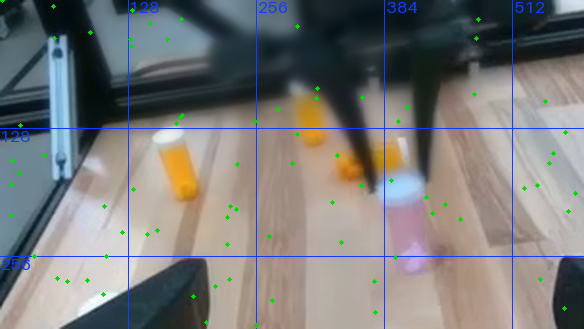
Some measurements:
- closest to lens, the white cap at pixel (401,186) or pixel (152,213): The white cap at pixel (401,186).
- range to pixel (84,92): 70.3 cm.
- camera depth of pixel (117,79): 77.5 cm.
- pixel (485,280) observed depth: 40.4 cm.
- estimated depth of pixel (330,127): 62.3 cm.
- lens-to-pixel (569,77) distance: 61.9 cm.
